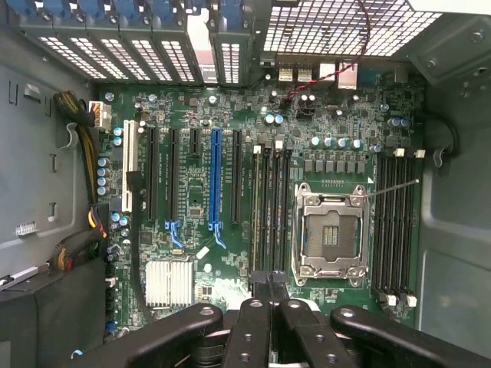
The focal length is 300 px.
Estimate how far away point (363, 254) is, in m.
0.302
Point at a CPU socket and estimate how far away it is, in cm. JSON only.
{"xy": [331, 226], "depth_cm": 29.9}
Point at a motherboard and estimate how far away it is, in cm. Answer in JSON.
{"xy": [261, 179], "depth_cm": 29.6}
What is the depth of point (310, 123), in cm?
29.8
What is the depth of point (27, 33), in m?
0.192
